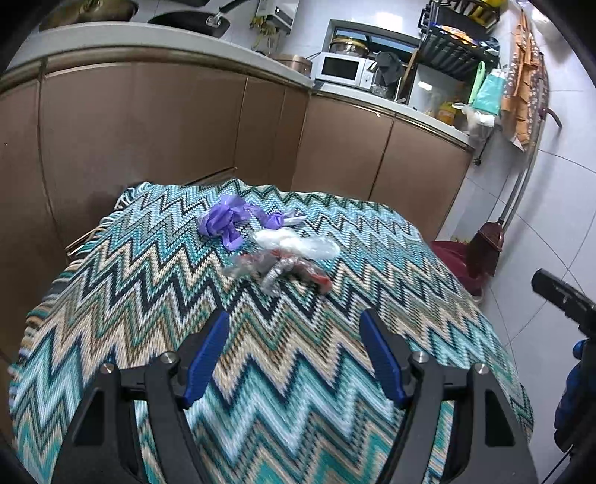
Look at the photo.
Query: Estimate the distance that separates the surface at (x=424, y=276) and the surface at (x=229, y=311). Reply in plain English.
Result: Straight line: 28.9 cm.
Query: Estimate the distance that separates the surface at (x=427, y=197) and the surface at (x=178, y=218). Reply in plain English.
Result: Straight line: 115.2 cm.
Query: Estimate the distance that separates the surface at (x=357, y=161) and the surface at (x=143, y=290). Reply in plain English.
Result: Straight line: 112.8 cm.
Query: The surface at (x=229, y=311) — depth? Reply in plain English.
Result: It's about 20.8 cm away.
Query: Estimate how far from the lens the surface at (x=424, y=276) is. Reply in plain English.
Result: 31.8 cm from the camera.
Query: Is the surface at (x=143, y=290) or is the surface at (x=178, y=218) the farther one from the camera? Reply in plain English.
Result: The surface at (x=178, y=218) sits farther back.
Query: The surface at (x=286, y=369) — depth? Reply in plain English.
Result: Estimated at 17.3 cm.
